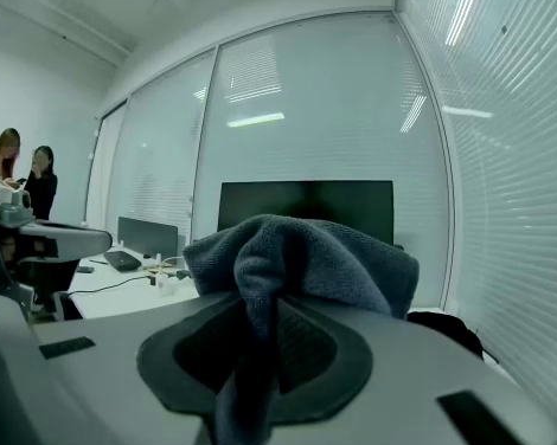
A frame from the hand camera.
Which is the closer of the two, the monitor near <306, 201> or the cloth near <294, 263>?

the cloth

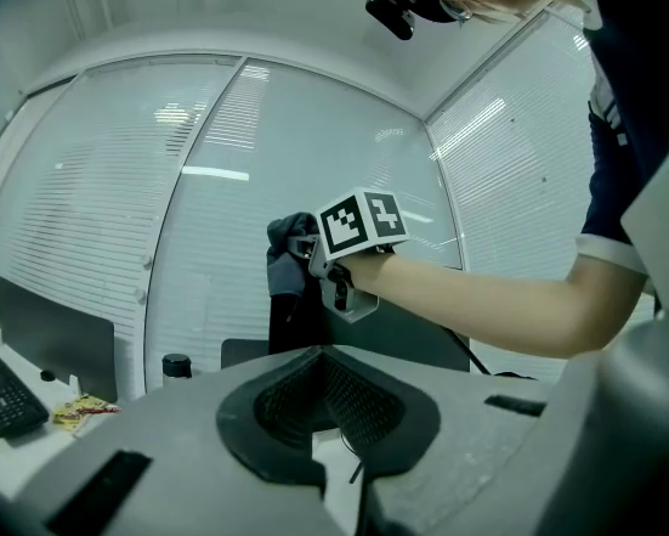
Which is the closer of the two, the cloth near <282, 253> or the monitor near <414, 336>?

the cloth

